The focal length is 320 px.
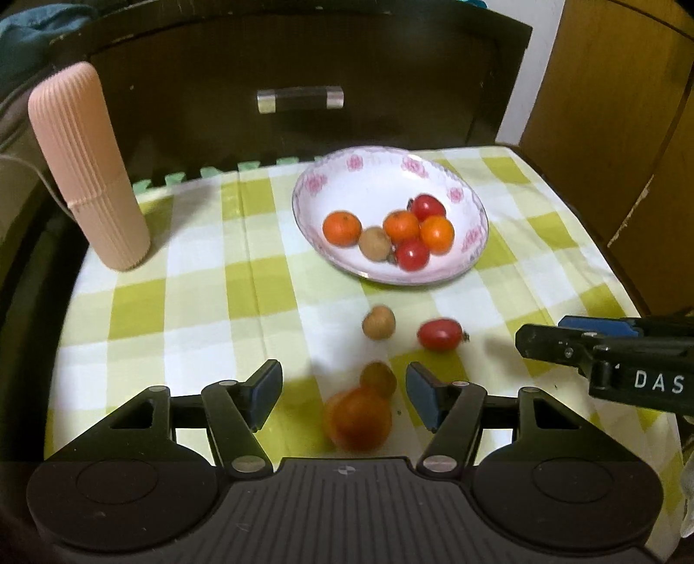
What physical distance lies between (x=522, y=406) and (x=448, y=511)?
1.88 inches

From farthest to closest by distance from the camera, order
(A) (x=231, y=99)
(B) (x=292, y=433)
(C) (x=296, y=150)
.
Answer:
(C) (x=296, y=150) → (A) (x=231, y=99) → (B) (x=292, y=433)

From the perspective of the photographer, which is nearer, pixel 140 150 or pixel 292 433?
pixel 292 433

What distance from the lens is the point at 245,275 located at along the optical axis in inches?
10.45

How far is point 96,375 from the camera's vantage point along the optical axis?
19.5cm

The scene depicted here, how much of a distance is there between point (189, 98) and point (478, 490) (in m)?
0.37

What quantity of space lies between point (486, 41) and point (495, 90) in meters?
0.07

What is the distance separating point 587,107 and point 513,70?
20.37 inches

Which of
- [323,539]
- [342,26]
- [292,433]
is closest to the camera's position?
[323,539]

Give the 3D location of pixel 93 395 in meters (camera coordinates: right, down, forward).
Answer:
(-0.196, 0.078, 0.185)

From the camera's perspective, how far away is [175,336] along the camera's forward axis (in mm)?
226

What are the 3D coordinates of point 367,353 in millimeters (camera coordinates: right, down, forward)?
(16, 44, 238)

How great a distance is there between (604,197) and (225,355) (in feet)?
2.82

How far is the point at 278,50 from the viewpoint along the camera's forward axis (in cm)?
25.0

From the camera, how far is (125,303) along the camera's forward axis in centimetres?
23.5

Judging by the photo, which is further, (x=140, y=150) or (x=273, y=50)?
(x=140, y=150)

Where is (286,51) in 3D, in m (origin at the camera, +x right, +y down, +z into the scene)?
(-0.059, -0.240, 0.253)

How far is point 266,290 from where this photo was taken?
0.852 ft

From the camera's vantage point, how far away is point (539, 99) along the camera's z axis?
70.6cm

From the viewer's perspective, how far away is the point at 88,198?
17.5 centimetres

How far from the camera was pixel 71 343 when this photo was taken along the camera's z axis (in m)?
0.20

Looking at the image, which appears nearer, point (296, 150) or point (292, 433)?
point (292, 433)

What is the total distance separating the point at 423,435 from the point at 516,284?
0.17 metres
